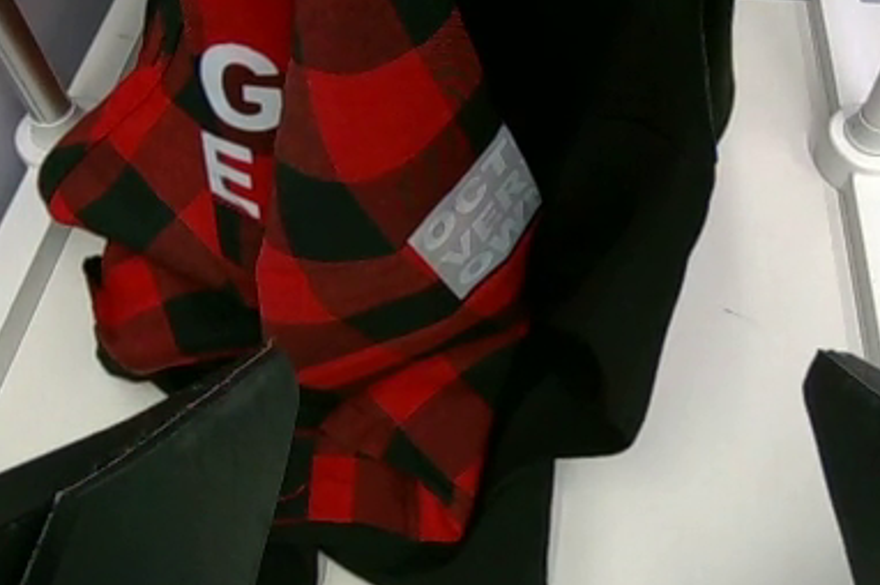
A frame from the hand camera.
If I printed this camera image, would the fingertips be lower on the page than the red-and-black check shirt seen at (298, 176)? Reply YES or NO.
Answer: YES
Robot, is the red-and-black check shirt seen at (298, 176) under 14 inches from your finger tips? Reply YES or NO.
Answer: YES
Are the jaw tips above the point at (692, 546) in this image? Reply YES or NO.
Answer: YES
